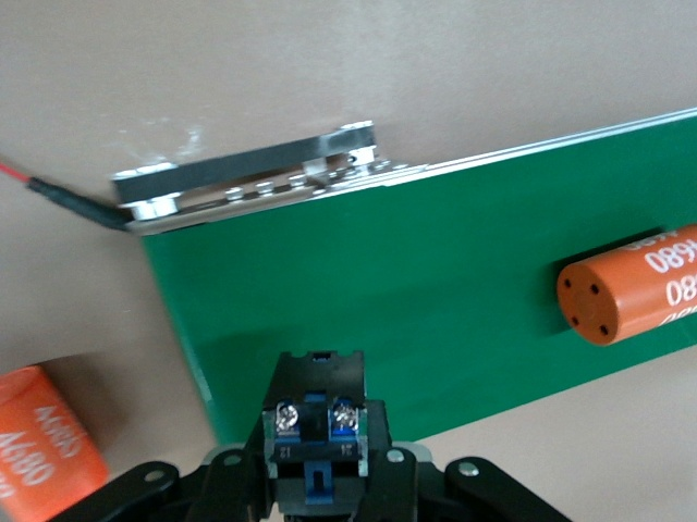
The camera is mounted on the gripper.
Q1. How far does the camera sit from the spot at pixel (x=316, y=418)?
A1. Its depth is about 11.5 cm.

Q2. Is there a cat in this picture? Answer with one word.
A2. No

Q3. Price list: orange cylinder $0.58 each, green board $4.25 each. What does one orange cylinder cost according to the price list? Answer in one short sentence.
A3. One orange cylinder costs $0.58.

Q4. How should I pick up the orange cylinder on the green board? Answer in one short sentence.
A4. Grip it gently around its curved side so that it doesn't roll away.

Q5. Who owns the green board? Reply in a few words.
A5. Can't tell from the photo.

